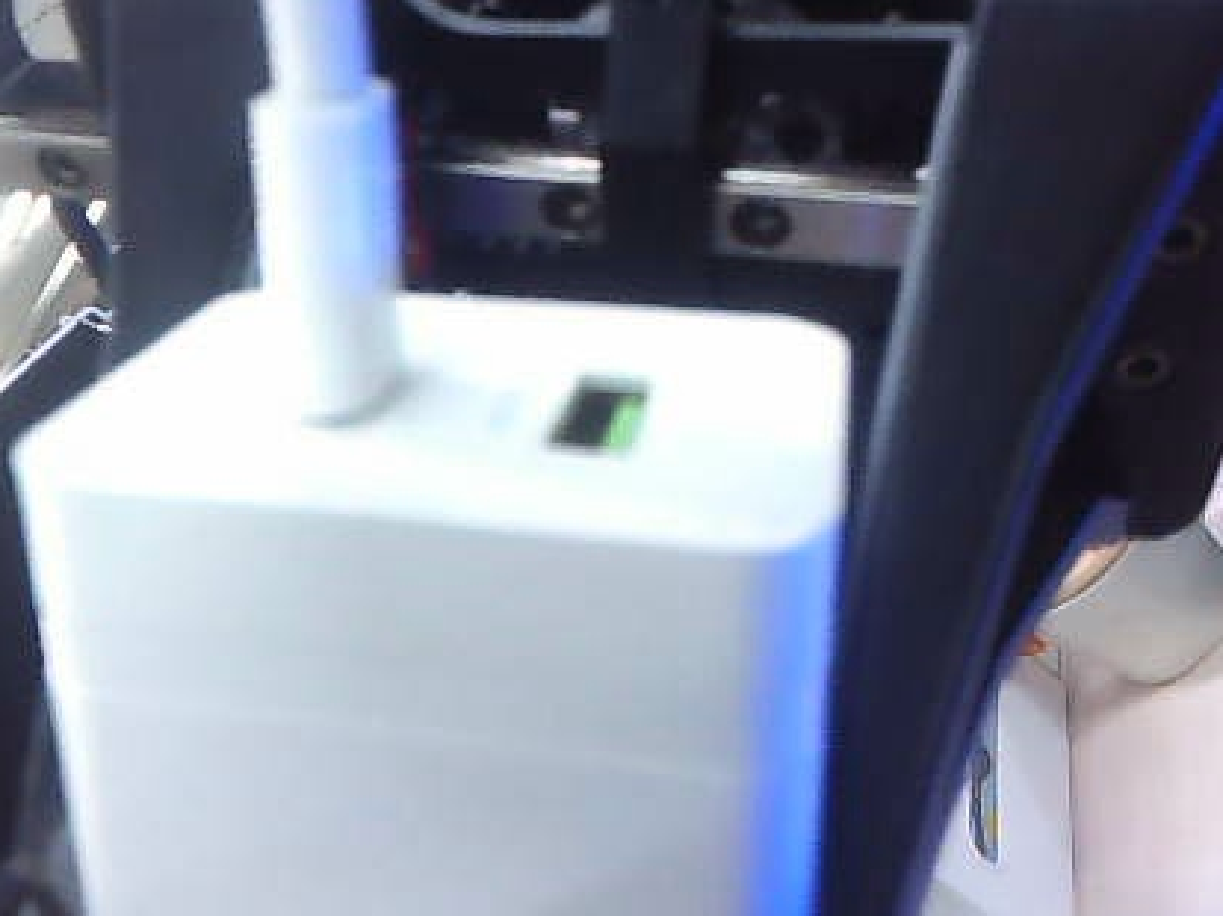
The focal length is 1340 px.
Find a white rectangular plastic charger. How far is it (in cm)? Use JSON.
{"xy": [441, 687], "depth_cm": 6.8}
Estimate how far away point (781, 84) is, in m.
0.133
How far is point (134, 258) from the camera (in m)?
0.113
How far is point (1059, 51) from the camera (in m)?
0.101
